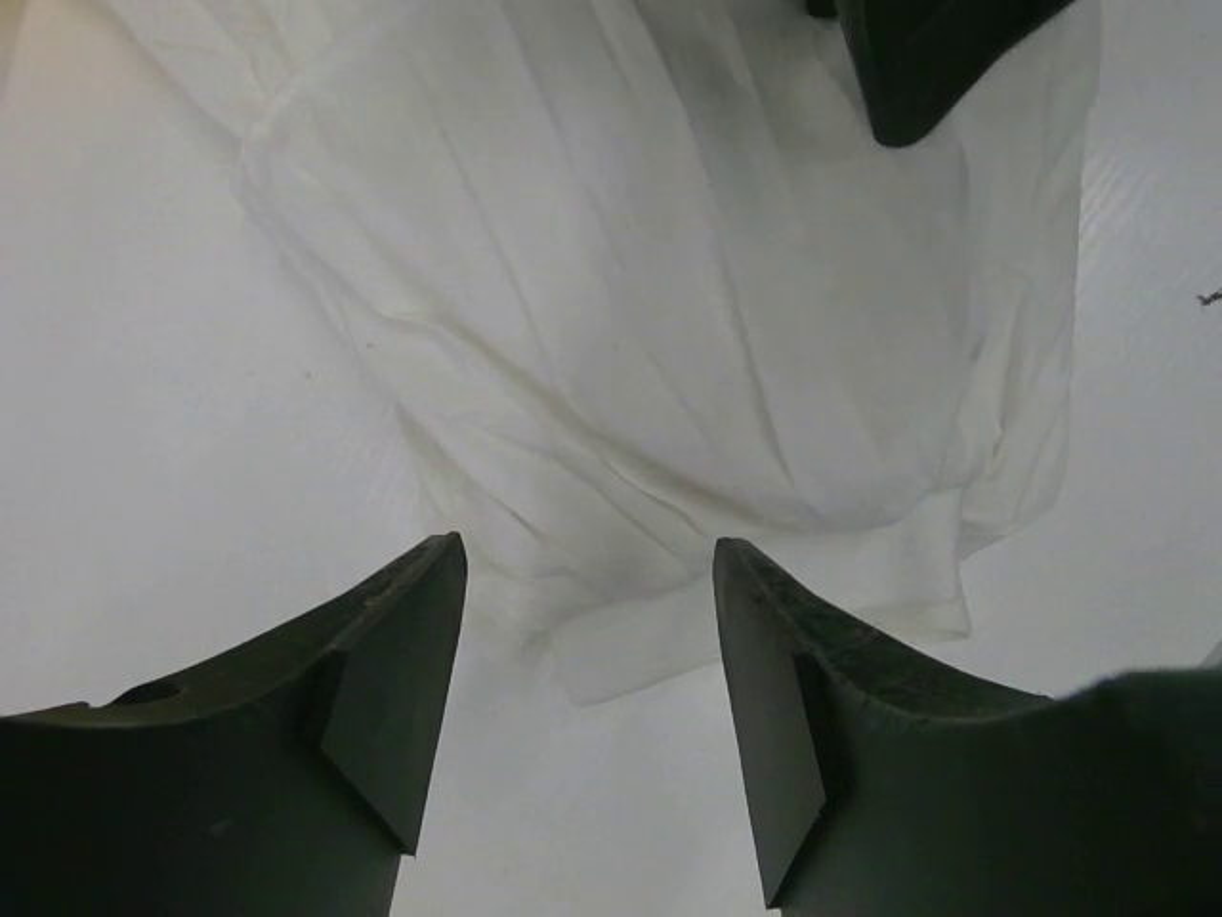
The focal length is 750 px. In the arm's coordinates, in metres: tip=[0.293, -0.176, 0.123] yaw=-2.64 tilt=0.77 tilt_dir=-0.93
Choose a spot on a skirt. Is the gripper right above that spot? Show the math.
Skirt: at (667, 344)
Going straight down, the gripper lands at: (640, 477)
Gap right in the picture ≈ 0.008 m
Gap up in the picture ≈ 0.044 m
Picture right, in the arm's axes = (cos(yaw), sin(yaw)) = (cos(-2.64), sin(-2.64)) = (-0.877, -0.481)
Picture up, in the arm's axes = (-sin(yaw), cos(yaw)) = (0.481, -0.877)
Move = gap right × picture right + gap up × picture up = 0.008 × (-0.877, -0.481) + 0.044 × (0.481, -0.877) = (0.014, -0.042) m
Goal = tip + move = (0.293, -0.176) + (0.014, -0.042) = (0.307, -0.218) m
Length of the move = √(0.014² + (-0.042)²) = 0.044 m
Lined up (within 0.02 m)? 0.044 ≥ 0.02, so no
